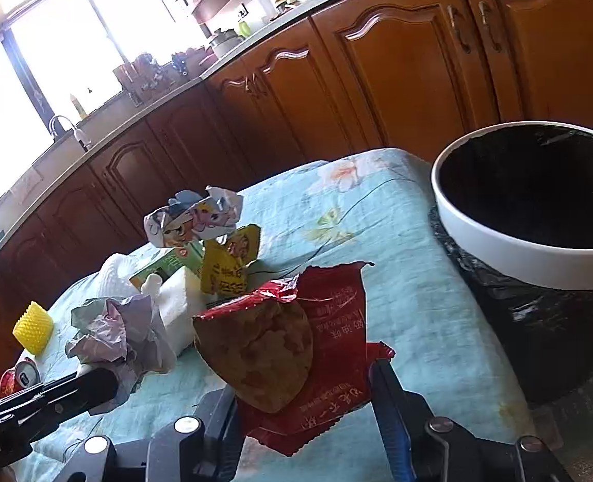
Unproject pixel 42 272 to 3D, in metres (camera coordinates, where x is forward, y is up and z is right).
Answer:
(1.179, -0.103, -1.244)

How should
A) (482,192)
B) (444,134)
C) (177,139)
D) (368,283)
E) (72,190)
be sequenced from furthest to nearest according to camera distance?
(177,139), (72,190), (444,134), (482,192), (368,283)

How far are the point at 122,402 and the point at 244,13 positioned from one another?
7.107 feet

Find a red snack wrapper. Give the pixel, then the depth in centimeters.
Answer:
(304,342), 9.6 centimeters

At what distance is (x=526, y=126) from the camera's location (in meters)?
0.24

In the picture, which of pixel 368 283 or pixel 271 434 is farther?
pixel 368 283

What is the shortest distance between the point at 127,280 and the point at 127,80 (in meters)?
1.76

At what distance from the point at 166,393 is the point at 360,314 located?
7.41 inches

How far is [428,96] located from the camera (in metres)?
0.68

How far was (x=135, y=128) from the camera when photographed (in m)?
1.33

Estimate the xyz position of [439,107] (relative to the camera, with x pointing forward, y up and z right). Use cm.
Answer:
(68.2, 34.0, 34.3)

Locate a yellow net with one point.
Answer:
(33, 329)

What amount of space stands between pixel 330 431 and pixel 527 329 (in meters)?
0.13

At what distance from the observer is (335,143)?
1.08m

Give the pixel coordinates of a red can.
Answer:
[20,376]

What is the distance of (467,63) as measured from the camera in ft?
1.76

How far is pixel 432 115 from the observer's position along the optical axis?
71.2 cm

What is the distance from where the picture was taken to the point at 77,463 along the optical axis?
0.160ft

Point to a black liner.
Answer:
[553, 325]

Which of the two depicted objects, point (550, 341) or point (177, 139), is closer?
point (550, 341)

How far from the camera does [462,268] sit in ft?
0.60
